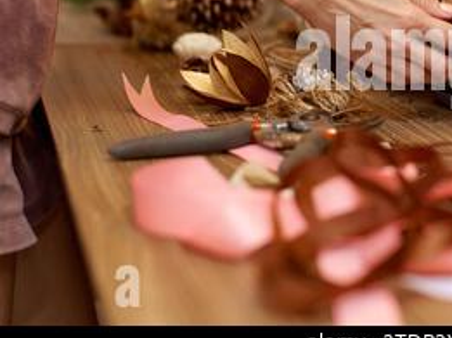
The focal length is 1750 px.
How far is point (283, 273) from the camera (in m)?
1.131
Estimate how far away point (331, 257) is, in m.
1.156
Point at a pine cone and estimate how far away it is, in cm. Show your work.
Pixel: (219, 6)
Endpoints: (180, 7), (260, 0)
Span in the image = sqrt((260 - 180)**2 + (7 - 0)**2) = 80 px
True span ~ 9.1 cm
Depth = focal length * true span / span in the image = 1750 * 9.1 / 80 = 199.1 cm
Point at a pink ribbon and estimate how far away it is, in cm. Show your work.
Pixel: (189, 123)
Endpoints: (125, 92), (279, 165)
Span in the image = sqrt((279 - 125)**2 + (165 - 92)**2) = 170 px
True span ~ 14.8 cm
Depth = focal length * true span / span in the image = 1750 * 14.8 / 170 = 152.4 cm
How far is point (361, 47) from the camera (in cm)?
149.6
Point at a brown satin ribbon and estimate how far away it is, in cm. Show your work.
Pixel: (368, 219)
Endpoints: (262, 278), (451, 172)
Span in the image = sqrt((451 - 262)**2 + (278 - 172)**2) = 217 px
True span ~ 14.6 cm
Depth = focal length * true span / span in the image = 1750 * 14.6 / 217 = 117.7 cm
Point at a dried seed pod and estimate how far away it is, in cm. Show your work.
Pixel: (234, 75)
Endpoints: (187, 85), (267, 66)
Span in the image = sqrt((267 - 187)**2 + (85 - 66)**2) = 82 px
True span ~ 7.2 cm
Depth = focal length * true span / span in the image = 1750 * 7.2 / 82 = 153.7 cm
